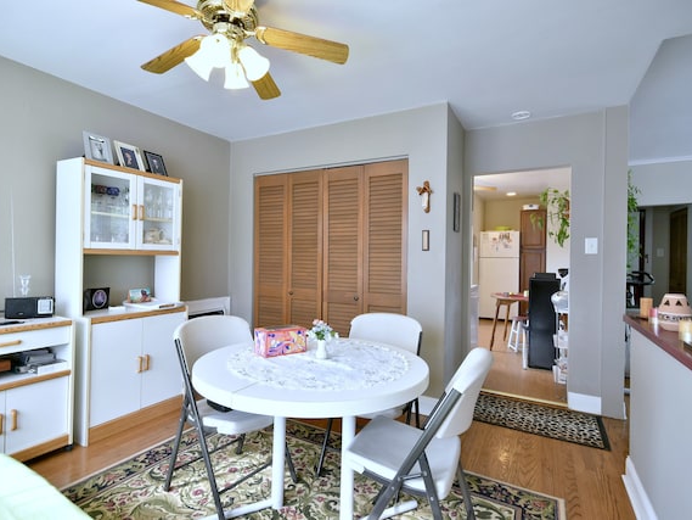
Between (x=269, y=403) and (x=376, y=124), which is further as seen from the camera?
(x=376, y=124)

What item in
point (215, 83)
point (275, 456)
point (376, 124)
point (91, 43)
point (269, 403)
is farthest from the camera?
point (376, 124)

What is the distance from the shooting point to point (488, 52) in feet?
7.23

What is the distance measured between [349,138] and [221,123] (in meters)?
1.22

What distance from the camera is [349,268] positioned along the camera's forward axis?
3358 millimetres

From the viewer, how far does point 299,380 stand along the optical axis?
1.51 metres

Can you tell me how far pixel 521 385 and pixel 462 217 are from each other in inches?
70.0

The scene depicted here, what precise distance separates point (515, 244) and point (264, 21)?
6.54 metres

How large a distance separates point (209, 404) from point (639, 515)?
2.20 meters

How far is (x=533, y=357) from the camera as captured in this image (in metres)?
4.30

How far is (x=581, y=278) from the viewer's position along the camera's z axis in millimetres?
3095

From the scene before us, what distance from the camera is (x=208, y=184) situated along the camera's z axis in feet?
12.3

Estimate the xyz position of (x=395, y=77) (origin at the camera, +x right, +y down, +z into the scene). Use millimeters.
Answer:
(338, -1242, 2514)

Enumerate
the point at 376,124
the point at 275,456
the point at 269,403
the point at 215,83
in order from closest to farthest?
the point at 269,403
the point at 275,456
the point at 215,83
the point at 376,124

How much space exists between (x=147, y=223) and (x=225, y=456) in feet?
6.03

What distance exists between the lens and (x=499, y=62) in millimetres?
2313

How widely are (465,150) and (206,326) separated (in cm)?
279

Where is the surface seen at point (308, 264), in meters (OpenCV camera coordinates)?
(-0.37, 0.05, 3.58)

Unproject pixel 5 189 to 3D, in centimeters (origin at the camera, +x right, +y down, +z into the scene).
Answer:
(-220, -45, 237)

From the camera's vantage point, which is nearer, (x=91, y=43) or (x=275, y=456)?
(x=275, y=456)

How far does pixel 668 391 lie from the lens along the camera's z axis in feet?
5.01

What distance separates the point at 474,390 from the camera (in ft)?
4.41

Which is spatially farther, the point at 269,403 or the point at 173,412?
the point at 173,412
